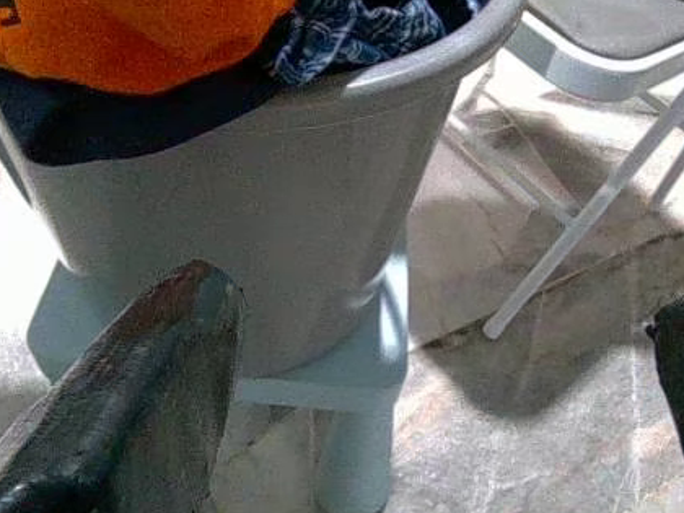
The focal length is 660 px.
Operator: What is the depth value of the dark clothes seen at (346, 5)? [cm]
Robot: 25 cm
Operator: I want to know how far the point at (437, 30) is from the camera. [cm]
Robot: 30 cm
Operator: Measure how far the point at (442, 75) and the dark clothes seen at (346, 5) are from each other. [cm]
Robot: 6 cm
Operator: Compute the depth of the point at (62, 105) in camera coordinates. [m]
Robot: 0.23 m
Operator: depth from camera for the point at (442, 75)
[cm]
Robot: 29 cm
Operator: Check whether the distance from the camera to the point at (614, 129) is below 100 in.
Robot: Yes
